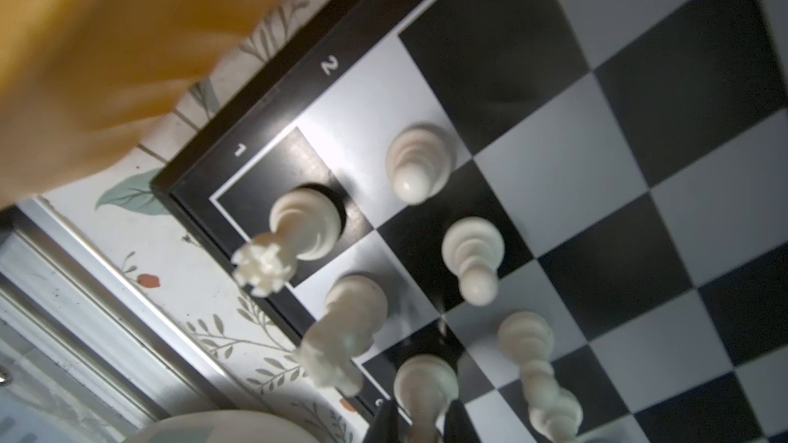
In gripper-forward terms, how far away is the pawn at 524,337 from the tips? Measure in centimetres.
0.7 centimetres
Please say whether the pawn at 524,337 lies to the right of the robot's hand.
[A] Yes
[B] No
A
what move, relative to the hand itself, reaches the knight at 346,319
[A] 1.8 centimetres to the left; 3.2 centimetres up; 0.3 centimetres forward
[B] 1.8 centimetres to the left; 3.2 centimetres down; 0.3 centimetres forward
A
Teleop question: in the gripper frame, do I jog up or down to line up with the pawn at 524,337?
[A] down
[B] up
B
